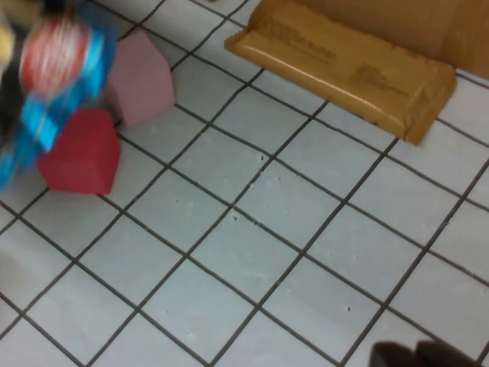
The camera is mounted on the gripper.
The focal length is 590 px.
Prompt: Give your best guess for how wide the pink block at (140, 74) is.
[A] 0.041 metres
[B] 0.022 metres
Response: [A]

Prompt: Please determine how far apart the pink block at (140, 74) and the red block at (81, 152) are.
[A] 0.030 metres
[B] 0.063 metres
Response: [B]

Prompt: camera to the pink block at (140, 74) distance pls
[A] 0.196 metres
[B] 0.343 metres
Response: [B]

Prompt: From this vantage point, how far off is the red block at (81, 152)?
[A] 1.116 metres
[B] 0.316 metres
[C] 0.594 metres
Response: [B]

